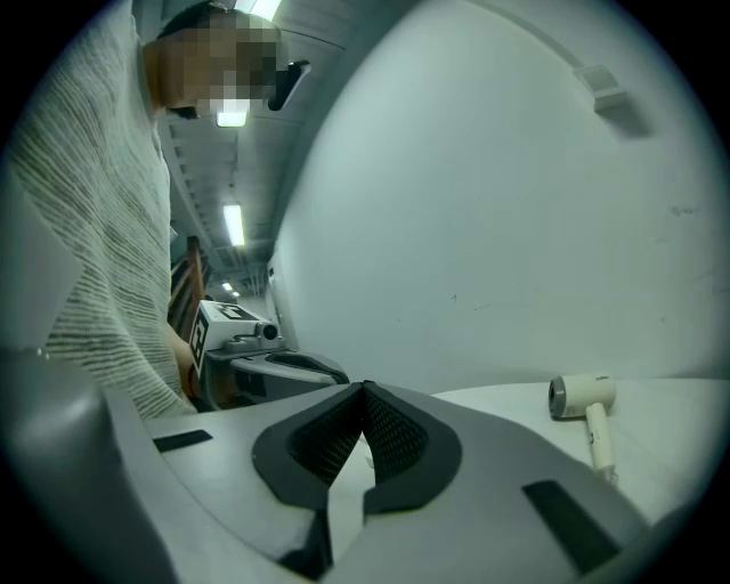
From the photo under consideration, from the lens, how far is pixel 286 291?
2141mm

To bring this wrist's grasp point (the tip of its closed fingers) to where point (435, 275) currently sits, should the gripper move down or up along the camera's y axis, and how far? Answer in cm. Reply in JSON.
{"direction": "up", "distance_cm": 10.5}

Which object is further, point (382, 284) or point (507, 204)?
point (382, 284)

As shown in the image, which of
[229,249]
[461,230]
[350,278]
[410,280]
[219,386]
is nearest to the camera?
[219,386]

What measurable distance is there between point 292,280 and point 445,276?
1.703 metres

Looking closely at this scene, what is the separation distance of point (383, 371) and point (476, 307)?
1.795 feet

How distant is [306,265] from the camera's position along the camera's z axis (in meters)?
1.384

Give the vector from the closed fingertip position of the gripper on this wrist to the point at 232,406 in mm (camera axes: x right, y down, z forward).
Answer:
(-127, 62, 22)

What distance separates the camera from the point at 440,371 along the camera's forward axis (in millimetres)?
518

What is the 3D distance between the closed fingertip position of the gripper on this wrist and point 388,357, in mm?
683

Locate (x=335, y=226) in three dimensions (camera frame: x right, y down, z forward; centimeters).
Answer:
(-16.0, -36.4, 89.8)

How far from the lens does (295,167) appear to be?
1.271 meters

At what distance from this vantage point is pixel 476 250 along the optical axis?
37.7cm

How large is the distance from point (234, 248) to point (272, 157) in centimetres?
181.8

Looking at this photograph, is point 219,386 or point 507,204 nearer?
point 219,386

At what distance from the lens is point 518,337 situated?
320 mm

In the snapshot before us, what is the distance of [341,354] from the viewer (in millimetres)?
1131

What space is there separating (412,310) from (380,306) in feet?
0.557

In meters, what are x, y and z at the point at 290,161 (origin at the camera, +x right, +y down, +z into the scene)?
(-0.750, -1.318, 1.396)

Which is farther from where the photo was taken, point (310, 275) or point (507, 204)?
point (310, 275)

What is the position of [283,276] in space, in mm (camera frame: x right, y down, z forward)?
(-1101, -220, 2182)

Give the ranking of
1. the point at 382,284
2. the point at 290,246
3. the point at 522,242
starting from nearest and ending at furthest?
the point at 522,242
the point at 382,284
the point at 290,246

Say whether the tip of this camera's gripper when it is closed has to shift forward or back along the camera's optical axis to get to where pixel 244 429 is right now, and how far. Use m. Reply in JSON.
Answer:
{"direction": "back", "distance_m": 0.058}

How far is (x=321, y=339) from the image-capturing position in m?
1.410

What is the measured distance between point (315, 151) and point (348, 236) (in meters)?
0.744

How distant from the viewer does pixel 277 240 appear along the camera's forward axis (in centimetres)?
218.4

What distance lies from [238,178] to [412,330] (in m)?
2.121
